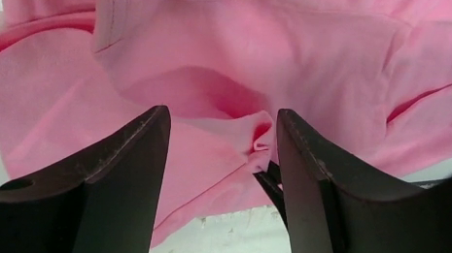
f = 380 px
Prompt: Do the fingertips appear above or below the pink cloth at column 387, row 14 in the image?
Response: below

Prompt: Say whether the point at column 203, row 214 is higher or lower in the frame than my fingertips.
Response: lower

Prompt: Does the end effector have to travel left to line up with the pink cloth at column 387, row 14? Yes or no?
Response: no

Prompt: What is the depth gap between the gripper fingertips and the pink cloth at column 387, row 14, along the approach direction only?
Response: about 4.0in

